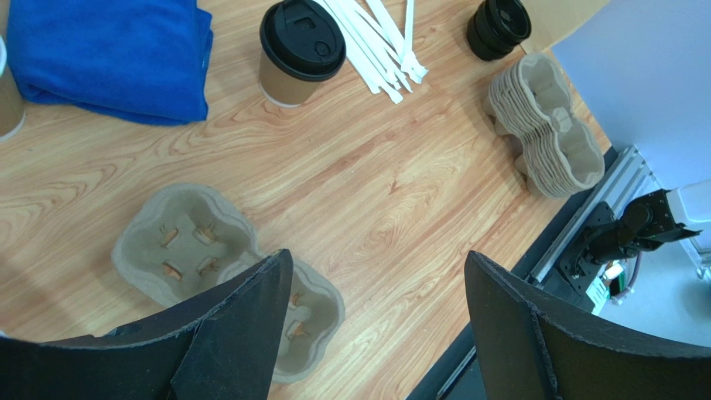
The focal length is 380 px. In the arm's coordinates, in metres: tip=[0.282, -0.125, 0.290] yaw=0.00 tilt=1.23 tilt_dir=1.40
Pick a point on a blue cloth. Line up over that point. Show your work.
Blue cloth: pixel (108, 56)
Where the gripper would land: (262, 310)
Offset right in the picture ≈ -0.173 m
Offset up in the picture ≈ 0.221 m
Picture right, in the arm's axes = (cos(yaw), sin(yaw)) = (cos(0.00), sin(0.00)) = (1.000, 0.000)
Picture up, in the arm's axes = (-sin(yaw), cos(yaw)) = (0.000, 1.000)
Move = offset right · picture right + offset up · picture up = -0.173 · (1.000, 0.000) + 0.221 · (0.000, 1.000) = (-0.173, 0.221) m
Goal = tip + move = (0.282, -0.125) + (-0.173, 0.221) = (0.109, 0.096) m
Length of the move = √((-0.173)² + 0.221²) = 0.281 m
Lined up already (within 0.02 m)? 0.281 ≥ 0.02, so no
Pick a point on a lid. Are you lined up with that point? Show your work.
Lid: pixel (300, 33)
Where the gripper would land: (262, 310)
Offset right in the picture ≈ -0.008 m (measured in the arm's xy plane; from this camera angle, the point appears right of the landing spot)
Offset up in the picture ≈ 0.259 m
Picture right, in the arm's axes = (cos(yaw), sin(yaw)) = (cos(0.00), sin(0.00)) = (1.000, 0.000)
Picture up, in the arm's axes = (-sin(yaw), cos(yaw)) = (0.000, 1.000)
Move = offset right · picture right + offset up · picture up = -0.008 · (1.000, 0.000) + 0.259 · (0.000, 1.000) = (-0.008, 0.259) m
Goal = tip + move = (0.282, -0.125) + (-0.008, 0.259) = (0.274, 0.134) m
Length of the move = √((-0.008)² + 0.259²) = 0.259 m
Lined up (within 0.02 m)? 0.259 ≥ 0.02, so no
